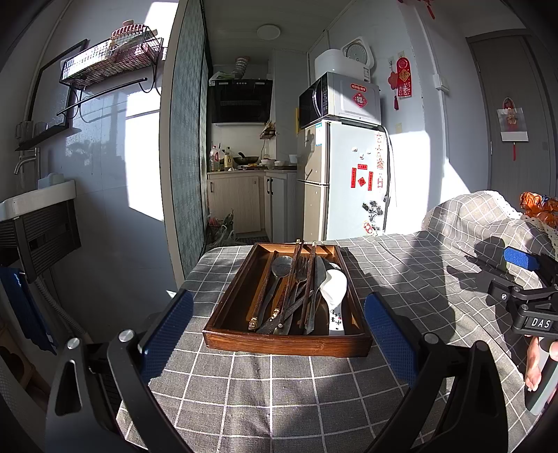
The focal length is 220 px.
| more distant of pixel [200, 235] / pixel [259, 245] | pixel [200, 235] |
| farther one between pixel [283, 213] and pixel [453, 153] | pixel [283, 213] |
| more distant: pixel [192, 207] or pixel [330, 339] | pixel [192, 207] |
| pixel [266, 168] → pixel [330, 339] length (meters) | 2.12 |
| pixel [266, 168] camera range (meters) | 2.16 |
